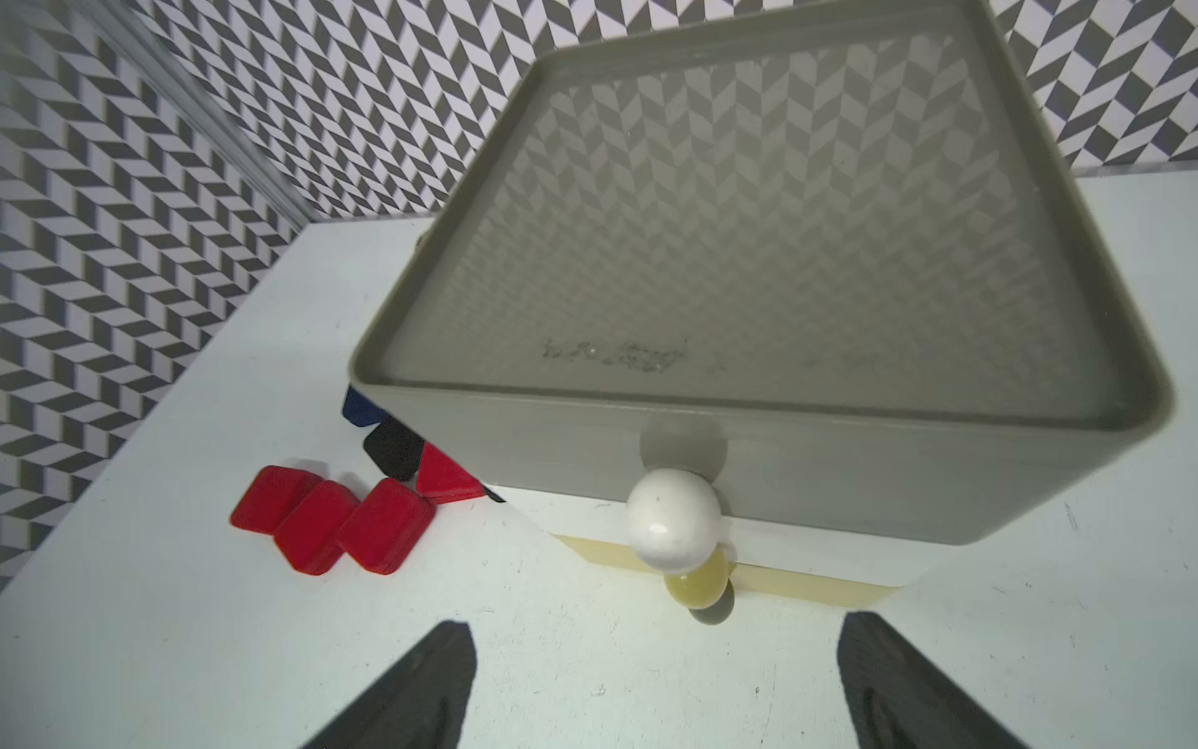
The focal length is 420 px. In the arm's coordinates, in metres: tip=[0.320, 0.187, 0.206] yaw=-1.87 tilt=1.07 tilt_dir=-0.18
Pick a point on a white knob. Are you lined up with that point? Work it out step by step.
White knob: at (675, 519)
Where the gripper would land if it went straight down: (706, 672)
Error right in the picture ≈ 0.005 m, after correcting for the viewing angle (in raw pixels, the point is left of the landing spot)
Error up in the picture ≈ 0.027 m
Picture right, in the arm's axes = (cos(yaw), sin(yaw)) = (cos(-1.87), sin(-1.87)) = (-0.295, -0.956)
Picture up, in the arm's axes = (-sin(yaw), cos(yaw)) = (0.956, -0.295)
Move = error right * picture right + error up * picture up = 0.005 * (-0.295, -0.956) + 0.027 * (0.956, -0.295) = (0.024, -0.013) m
Target = tip + move = (0.320, 0.187) + (0.024, -0.013) = (0.344, 0.174) m
Length of the move = sqrt(0.024^2 + (-0.013)^2) = 0.027 m
Lined up (within 0.02 m)? 0.027 >= 0.02, so no
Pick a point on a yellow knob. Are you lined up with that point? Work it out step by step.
Yellow knob: at (697, 585)
Where the gripper would land if it went straight down: (706, 672)
Error right in the picture ≈ 0.006 m, after correcting for the viewing angle (in raw pixels, the point is left of the landing spot)
Error up in the picture ≈ 0.026 m
Picture right, in the arm's axes = (cos(yaw), sin(yaw)) = (cos(-1.87), sin(-1.87)) = (-0.295, -0.956)
Picture up, in the arm's axes = (-sin(yaw), cos(yaw)) = (0.956, -0.295)
Move = error right * picture right + error up * picture up = 0.006 * (-0.295, -0.956) + 0.026 * (0.956, -0.295) = (0.023, -0.013) m
Target = tip + move = (0.320, 0.187) + (0.023, -0.013) = (0.343, 0.174) m
Length of the move = sqrt(0.023^2 + (-0.013)^2) = 0.026 m
Lined up (within 0.02 m)? 0.026 >= 0.02, so no
